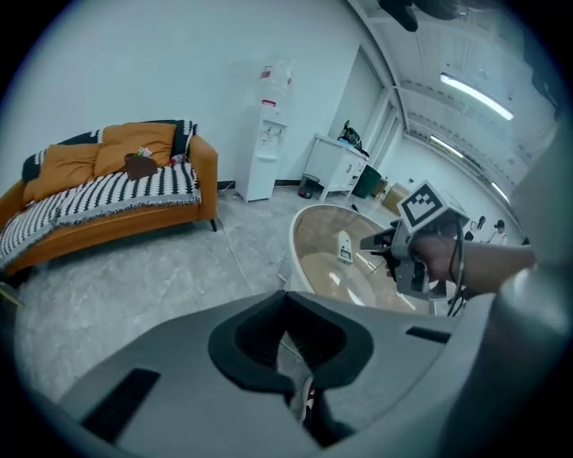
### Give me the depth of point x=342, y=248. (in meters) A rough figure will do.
0.35 m

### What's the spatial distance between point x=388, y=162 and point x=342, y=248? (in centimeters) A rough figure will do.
616 cm

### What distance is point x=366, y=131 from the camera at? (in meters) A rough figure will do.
2.59 m

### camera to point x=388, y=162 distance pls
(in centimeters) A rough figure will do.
434 cm

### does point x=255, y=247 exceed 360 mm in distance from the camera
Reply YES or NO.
YES

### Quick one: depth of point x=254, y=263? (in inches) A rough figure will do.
31 in

